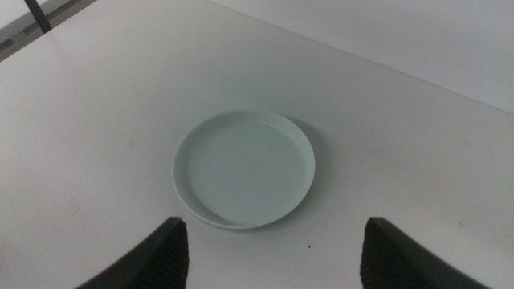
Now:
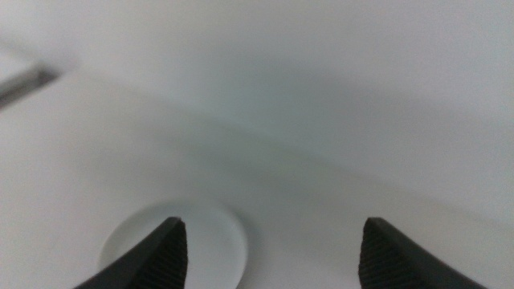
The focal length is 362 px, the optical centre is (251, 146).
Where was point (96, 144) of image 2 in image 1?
[159, 54]
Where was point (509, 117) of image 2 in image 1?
out of view
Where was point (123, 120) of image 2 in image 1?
[183, 27]
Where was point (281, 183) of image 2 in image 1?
[352, 93]
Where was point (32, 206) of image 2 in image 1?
[106, 116]
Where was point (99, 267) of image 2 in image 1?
[175, 176]
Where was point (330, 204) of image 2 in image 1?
[407, 115]
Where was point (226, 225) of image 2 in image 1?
[293, 136]
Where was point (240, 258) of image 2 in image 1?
[308, 170]
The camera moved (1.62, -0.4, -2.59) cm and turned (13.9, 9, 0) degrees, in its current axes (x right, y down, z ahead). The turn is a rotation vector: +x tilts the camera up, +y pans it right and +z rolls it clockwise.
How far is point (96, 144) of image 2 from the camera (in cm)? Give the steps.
Match in image 1: (159, 54)
Lens distortion: small
Without the rotation = (159, 54) rotated by (-13.9, -9, 0) degrees = (99, 141)
Parallax in x = 99 - 96 = 3 px, too small to triangulate
Depth ≈ 66.6 cm
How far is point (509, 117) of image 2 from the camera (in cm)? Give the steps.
Match in image 1: out of view, so can't triangulate
Depth ≈ 48.1 cm
